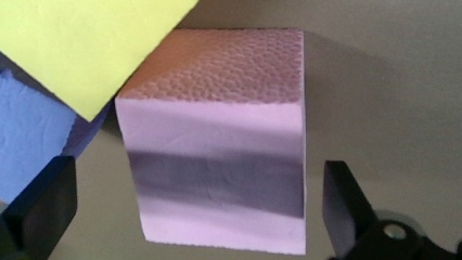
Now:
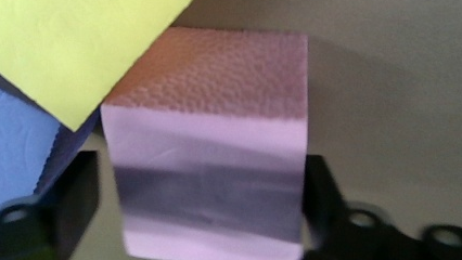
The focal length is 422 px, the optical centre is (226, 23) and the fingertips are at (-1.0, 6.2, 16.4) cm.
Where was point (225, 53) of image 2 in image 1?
[226, 49]
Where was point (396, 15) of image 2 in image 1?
[384, 16]
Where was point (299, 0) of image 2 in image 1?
[295, 2]
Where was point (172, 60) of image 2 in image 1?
[179, 57]
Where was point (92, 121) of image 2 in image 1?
[105, 113]
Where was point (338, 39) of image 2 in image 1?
[331, 37]
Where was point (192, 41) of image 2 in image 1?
[196, 40]
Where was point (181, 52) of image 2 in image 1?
[186, 50]
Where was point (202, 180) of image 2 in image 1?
[210, 164]
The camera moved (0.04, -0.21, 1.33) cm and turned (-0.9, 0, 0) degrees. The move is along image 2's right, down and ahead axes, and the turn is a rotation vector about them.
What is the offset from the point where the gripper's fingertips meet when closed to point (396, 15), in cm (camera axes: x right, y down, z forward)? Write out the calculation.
Same point in image 1: (384, 16)
Lens distortion: small
Without the rotation = (384, 16) rotated by (0.9, 0, 0) degrees = (384, 9)
Shift in x = 384 - 396 = -12 px
Pixels from centre = 384 - 226 = 158 px
Depth = (focal length * move right - pixels from centre * move ahead) / shift = (422 * 0.04 - 158 * 1.33) / (-12) = (16.88 - 210.14) / (-12) = -193.26 / (-12) = 16.1 cm
Right of the camera = (x - centre x) * depth / focal length = (396 - 226) * 16.1 / 422 = 6.5 cm
Down from the camera = (y - centre y) * depth / focal length = (15 - 23) * 16.1 / 422 = -0.3 cm
From the fingertips = (right, down, depth) - fingertips = (6.5, -0.3, 16.1) - (-1.0, 6.2, 16.4) = (7.5, -6.5, -0.3) cm
Between the fingers? no
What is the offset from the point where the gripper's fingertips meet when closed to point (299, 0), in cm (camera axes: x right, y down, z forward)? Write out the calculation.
Same point in image 1: (295, 2)
Lens distortion: small
Without the rotation = (295, 2) rotated by (0.9, 0, 0) degrees = (295, -5)
Shift in y = -5 - 0 = -5 px, too small to triangulate
Estimated depth ~ 16.0 cm
Right of the camera = (x - centre x) * depth / focal length = (299 - 226) * 16.0 / 422 = 2.8 cm
Down from the camera = (y - centre y) * depth / focal length = (0 - 23) * 16.0 / 422 = -0.9 cm
From the fingertips = (right, down, depth) - fingertips = (2.8, -0.9, 16.0) - (-1.0, 6.2, 16.4) = (3.8, -7.1, -0.4) cm
Between the fingers? no
